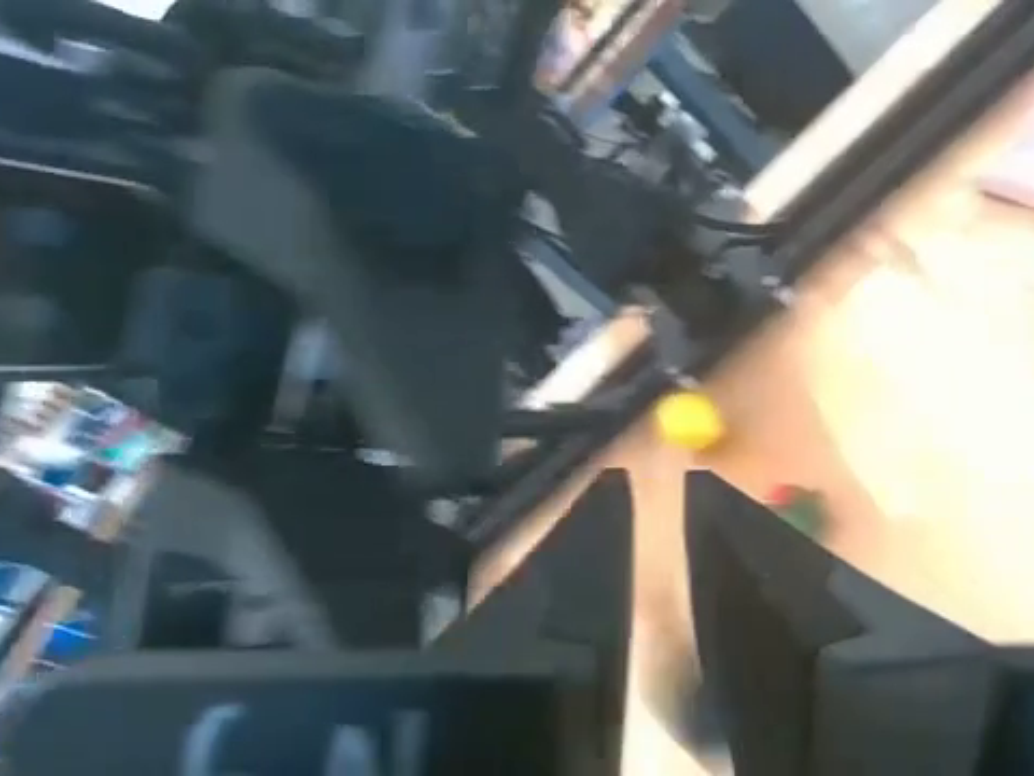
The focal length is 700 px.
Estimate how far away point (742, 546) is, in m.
0.08
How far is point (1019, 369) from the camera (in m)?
0.37
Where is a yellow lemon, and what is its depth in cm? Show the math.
Position in the image: (688, 421)
Edges: (675, 393), (703, 449)
Apparent span = sqrt((703 - 675)^2 + (449 - 393)^2) = 63 px
Actual span ≈ 4.6 cm
Depth = focal length * actual span / apparent span = 700 * 4.6 / 63 = 51.1 cm
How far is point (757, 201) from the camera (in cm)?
68.4
